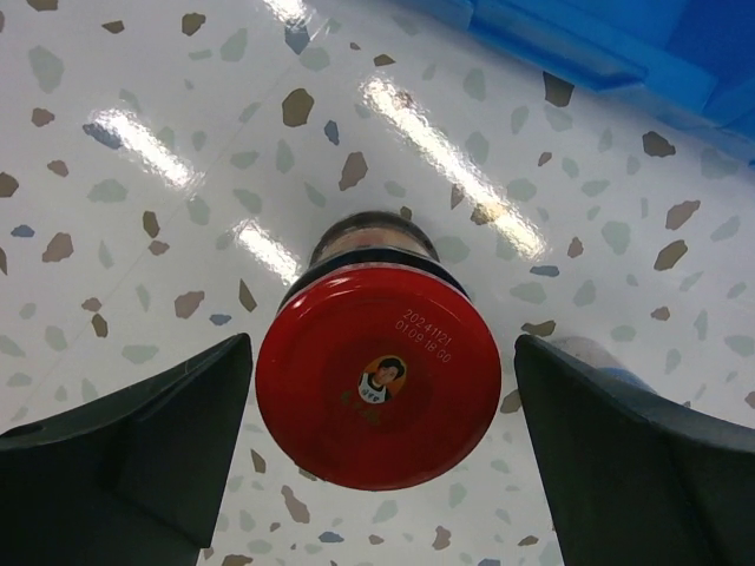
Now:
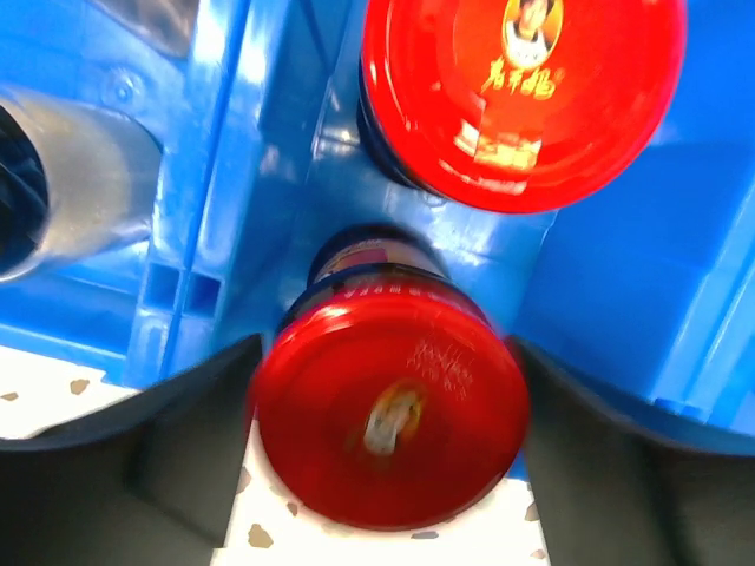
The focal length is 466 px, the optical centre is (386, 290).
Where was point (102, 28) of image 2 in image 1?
out of view
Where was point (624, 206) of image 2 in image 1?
out of view
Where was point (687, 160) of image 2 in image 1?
out of view
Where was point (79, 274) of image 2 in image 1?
out of view
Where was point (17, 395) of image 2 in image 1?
[121, 26]
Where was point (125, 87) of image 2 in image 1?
out of view
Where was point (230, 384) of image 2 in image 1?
on the gripper
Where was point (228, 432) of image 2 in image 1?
on the gripper
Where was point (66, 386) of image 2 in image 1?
[177, 21]
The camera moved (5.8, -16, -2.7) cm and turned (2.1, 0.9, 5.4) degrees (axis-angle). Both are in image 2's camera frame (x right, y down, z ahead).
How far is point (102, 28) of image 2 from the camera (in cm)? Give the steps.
In image 1: out of view, so can't triangulate
Depth ≈ 20.4 cm
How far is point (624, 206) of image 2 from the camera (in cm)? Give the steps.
In image 1: out of view, so can't triangulate
Depth ≈ 18.1 cm
